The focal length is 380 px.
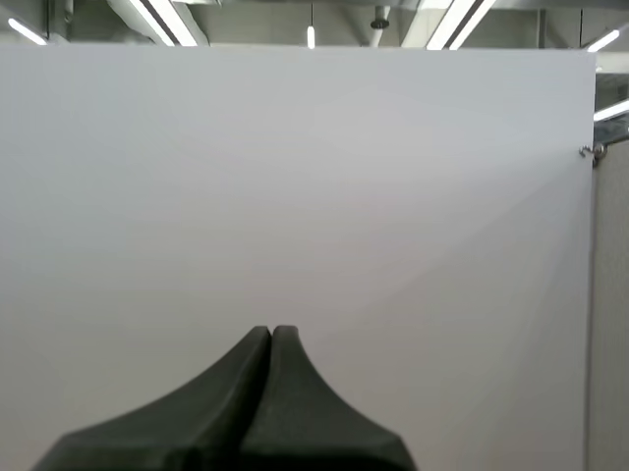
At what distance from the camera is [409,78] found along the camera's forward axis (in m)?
0.599

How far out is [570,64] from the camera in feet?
1.940

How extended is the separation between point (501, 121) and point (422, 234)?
0.217 meters

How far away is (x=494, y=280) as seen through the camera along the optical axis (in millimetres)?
593

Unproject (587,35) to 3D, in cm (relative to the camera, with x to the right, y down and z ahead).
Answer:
(251.8, -190.3, 351.9)

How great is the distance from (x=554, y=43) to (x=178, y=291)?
14.423 feet

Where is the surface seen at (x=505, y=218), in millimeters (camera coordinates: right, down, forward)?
(294, -33, 591)

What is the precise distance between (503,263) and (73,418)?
0.733m

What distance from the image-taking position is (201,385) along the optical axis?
75mm

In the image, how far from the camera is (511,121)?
0.592m

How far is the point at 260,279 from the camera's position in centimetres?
59.8

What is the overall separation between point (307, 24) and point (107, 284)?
3429 millimetres

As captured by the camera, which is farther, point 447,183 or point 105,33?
point 105,33

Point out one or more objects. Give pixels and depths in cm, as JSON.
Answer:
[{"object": "wall", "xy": [295, 196], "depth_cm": 59.5}]

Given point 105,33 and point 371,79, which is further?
point 105,33

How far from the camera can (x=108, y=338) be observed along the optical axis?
1.987 feet

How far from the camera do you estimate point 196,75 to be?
1.971 ft
